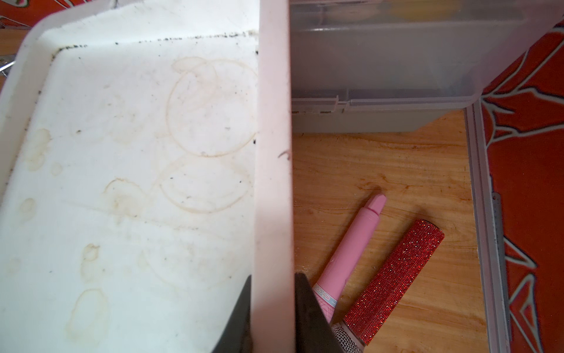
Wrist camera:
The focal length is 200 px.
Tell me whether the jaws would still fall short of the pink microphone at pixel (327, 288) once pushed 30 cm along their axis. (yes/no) No.
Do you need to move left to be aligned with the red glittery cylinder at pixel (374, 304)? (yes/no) No.
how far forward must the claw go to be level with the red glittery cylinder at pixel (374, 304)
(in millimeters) 106 mm.
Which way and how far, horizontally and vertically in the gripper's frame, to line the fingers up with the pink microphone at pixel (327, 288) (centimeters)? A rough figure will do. Right 7 cm, then down 18 cm.
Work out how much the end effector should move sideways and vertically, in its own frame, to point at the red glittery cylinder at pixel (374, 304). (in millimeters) Right 133 mm, then down 186 mm.
